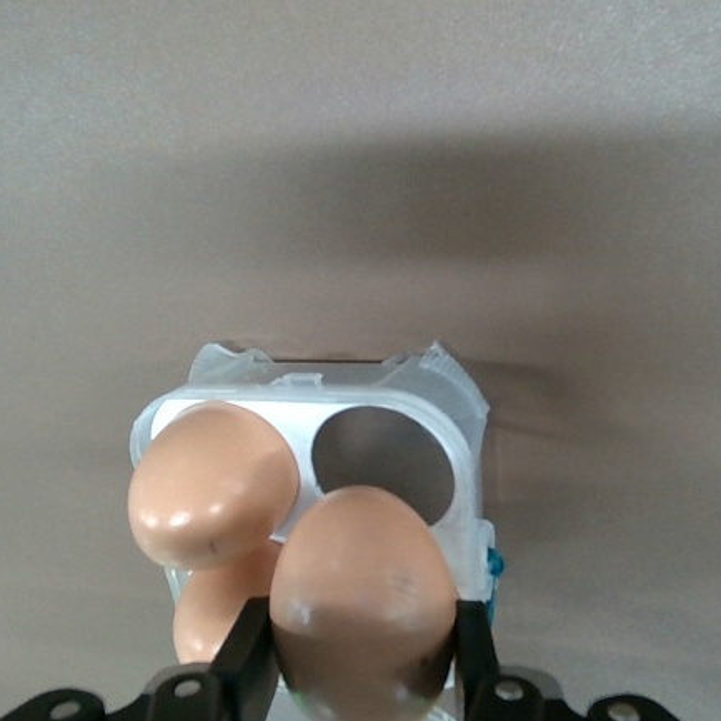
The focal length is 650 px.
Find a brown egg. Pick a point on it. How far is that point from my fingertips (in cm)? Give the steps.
Where the fingertips would meet: pixel (369, 636), depth ≈ 16.4 cm
Brown egg: pixel (362, 586), depth ≈ 13.5 cm
Forward = object depth - fingertip depth = 13.5 - 16.4 = -2.9 cm
Right of the fingertips ≈ 0.0 cm
Down from the fingertips ≈ -2.1 cm
Straight-line distance = √(forward² + right² + down²) = √((-2.9)² + 0.0² + (-2.1)²) = 3.6 cm
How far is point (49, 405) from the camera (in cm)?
23.7
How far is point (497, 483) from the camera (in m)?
0.203
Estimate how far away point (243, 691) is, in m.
0.126
